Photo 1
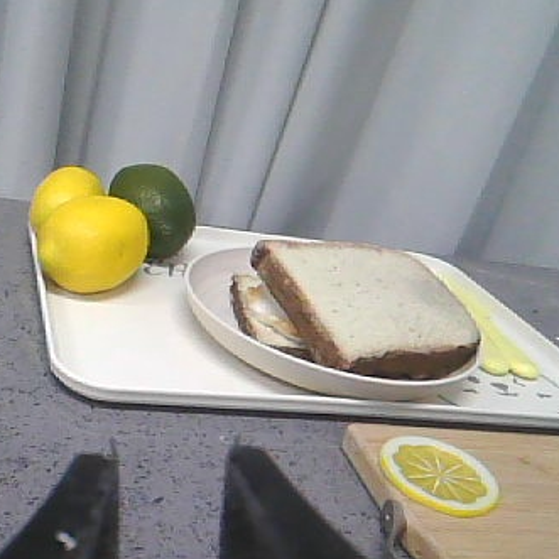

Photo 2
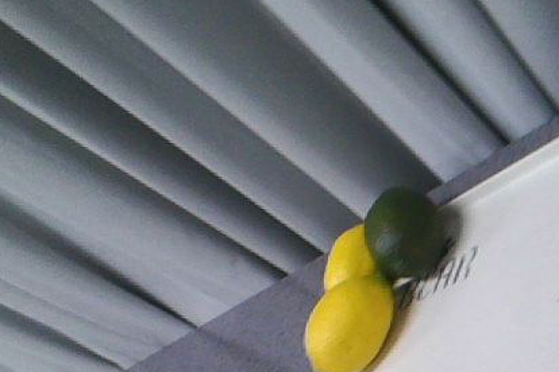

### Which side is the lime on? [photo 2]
Right

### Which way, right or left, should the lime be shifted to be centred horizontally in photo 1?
Right

